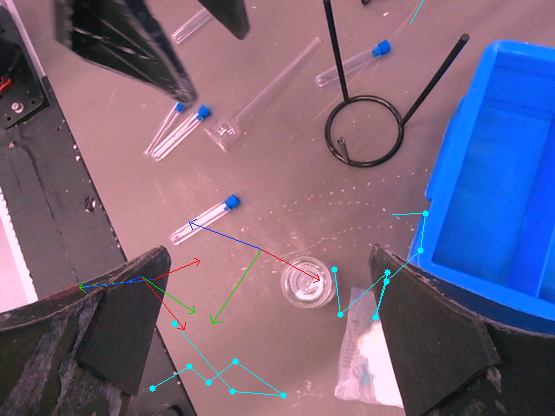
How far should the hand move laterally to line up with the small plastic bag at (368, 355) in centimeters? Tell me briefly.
From here, 8.6 cm right.

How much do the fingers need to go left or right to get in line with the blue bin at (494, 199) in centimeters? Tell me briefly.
21.1 cm right.

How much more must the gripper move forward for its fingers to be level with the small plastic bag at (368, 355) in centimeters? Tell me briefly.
Roughly 1.5 cm ahead of the tips.

